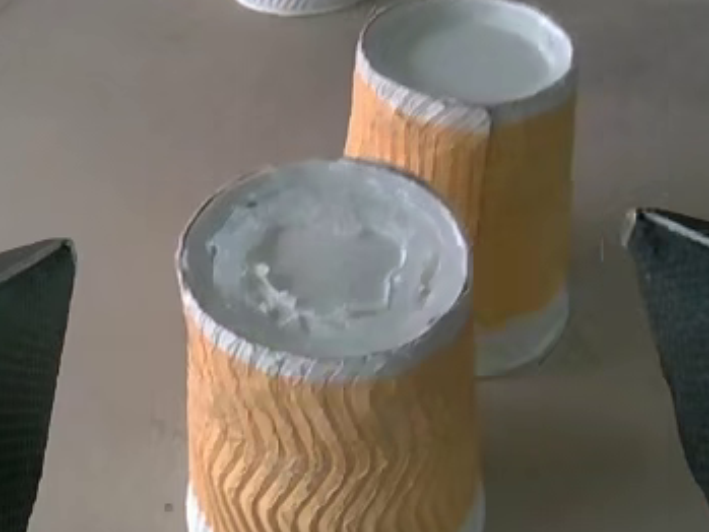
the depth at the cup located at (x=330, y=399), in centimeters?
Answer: 14.0 centimeters
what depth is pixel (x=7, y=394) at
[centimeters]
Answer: 7.7 centimeters
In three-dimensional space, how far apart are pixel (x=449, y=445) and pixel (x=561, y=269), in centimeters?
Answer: 8.8 centimeters
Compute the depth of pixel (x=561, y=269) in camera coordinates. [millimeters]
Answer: 231 millimeters
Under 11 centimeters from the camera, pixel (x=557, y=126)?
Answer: no
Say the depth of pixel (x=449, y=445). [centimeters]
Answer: 16.1 centimeters
